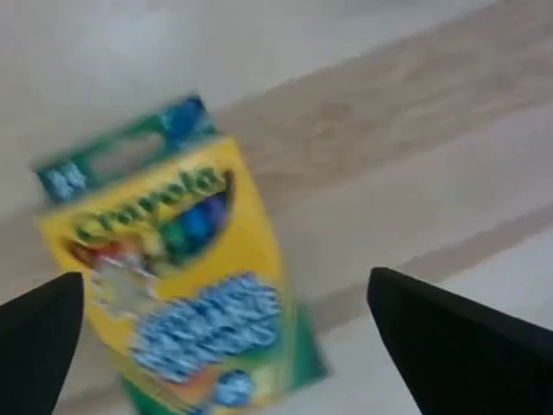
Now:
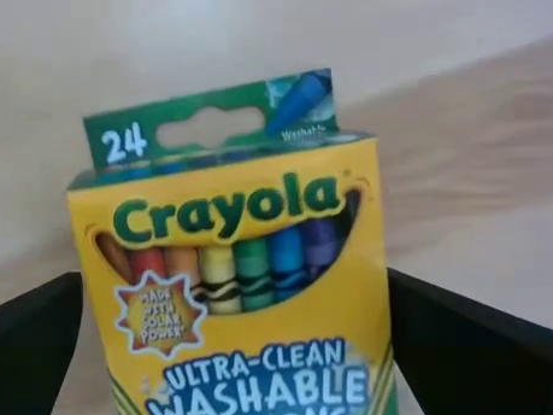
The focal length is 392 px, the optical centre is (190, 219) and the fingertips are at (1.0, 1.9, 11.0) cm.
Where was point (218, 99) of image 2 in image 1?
[127, 134]
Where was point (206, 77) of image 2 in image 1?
[111, 110]
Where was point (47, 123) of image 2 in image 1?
out of view
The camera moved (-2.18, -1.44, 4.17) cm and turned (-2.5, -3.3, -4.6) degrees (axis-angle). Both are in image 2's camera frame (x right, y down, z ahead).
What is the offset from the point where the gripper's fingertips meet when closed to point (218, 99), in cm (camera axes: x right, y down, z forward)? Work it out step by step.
In image 1: (127, 134)
Lens distortion: small
With the camera's turn undone = (127, 134) rotated by (2.5, 3.3, 4.6) degrees = (157, 113)
Parallax in x = 157 − 218 = -61 px
Pixels from centre = 157 − 190 = -33 px
Depth = (focal length × move right − pixels from centre × move ahead) ÷ parallax = (392 × (-2.18) − (-33) × 4.17) ÷ (-61) = (-854.56 − (-137.61)) ÷ (-61) = -716.95 ÷ (-61) = 11.8 cm
Right of the camera = (x − centre x) × depth ÷ focal length = (218 − 190) × 11.8 ÷ 392 = 0.8 cm
Down from the camera = (y − centre y) × depth ÷ focal length = (99 − 219) × 11.8 ÷ 392 = -3.6 cm
Offset = (right, down, depth) − fingertips = (0.8, -3.6, 11.8) − (1.0, 1.9, 11.0) = (-0.2, -5.5, 0.8) cm
Is that point where the fingertips would close? no
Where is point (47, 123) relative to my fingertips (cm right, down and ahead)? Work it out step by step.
In image 1: out of view, so can't triangulate
Depth by eye ≈ 12.0 cm
Right of the camera = (x − centre x) × depth ÷ focal length = (47 − 190) × 12.0 ÷ 392 = -4.4 cm
Down from the camera = (y − centre y) × depth ÷ focal length = (123 − 219) × 12.0 ÷ 392 = -2.9 cm
Offset = (right, down, depth) − fingertips = (-4.4, -2.9, 12.0) − (1.0, 1.9, 11.0) = (-5.4, -4.8, 1.0) cm
Is that point where the fingertips would close? no
